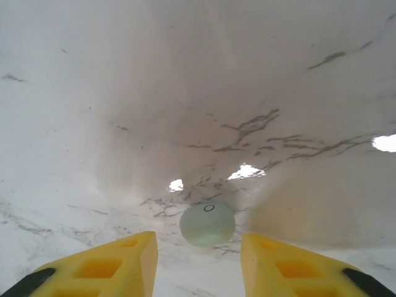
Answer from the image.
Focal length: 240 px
Going by depth from the camera, is the pale green earbud near (207, 224) the nearer one relative to the point at (53, 187)? Reply YES or NO. YES.
Going by depth from the camera, is the point at (130, 139) the nearer one relative to the point at (341, 170)? Reply YES or NO. NO.
Going by depth from the camera, is the point at (383, 242) the nearer one relative to the point at (62, 175)? Reply YES or NO. YES.
Going by depth from the camera, is the point at (255, 111) the nearer one relative to the point at (191, 202)? Reply YES or NO. YES.
How distant is the point at (255, 111) from the pale green earbud near (207, 224)? (Unit: m) A rough figure will do. 0.05 metres.
Distance between the point at (383, 242) and the point at (53, 187) please
(Unit: m) A rough figure will do. 0.14 metres.
The point at (130, 139) and the point at (341, 170): distance? (Unit: m) A rough figure will do. 0.07 metres.
Next, the distance between the point at (62, 175) and the point at (191, 202). (Unit: m) A rough figure will do. 0.07 metres.
